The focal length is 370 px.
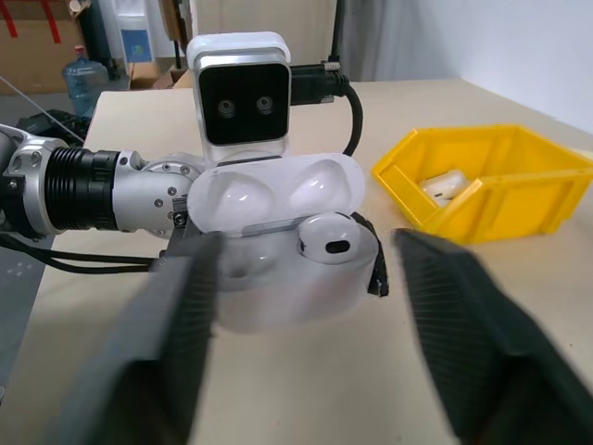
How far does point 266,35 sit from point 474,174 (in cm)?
35.8

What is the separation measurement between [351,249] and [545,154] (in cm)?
40.3

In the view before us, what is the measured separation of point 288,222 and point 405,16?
1208 mm

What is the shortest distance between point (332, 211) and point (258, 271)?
3.3cm

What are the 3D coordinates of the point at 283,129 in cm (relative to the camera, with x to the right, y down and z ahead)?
(-0.4, -4.8, 18.8)

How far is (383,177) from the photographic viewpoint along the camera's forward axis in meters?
0.40

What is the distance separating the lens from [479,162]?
432 millimetres

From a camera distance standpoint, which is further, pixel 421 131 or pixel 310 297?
pixel 421 131

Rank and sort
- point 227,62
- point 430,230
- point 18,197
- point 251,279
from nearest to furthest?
point 251,279
point 227,62
point 18,197
point 430,230

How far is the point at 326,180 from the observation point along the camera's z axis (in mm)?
130

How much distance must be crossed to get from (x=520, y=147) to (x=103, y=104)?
2.294ft

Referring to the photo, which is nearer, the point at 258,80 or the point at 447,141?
the point at 258,80

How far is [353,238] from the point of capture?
0.12 m

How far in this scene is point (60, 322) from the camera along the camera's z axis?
0.947 feet

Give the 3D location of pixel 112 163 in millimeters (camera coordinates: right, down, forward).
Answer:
(-116, -38, 237)

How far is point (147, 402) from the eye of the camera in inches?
2.65

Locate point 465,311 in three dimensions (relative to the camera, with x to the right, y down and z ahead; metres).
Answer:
(0.033, 0.017, 0.068)

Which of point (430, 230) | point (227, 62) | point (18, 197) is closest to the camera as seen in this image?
point (227, 62)

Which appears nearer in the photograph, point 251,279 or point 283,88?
point 251,279

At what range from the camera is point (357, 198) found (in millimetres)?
130

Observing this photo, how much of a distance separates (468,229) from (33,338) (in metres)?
0.37

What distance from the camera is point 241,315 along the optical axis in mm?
115

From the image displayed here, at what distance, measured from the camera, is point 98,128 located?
593 mm
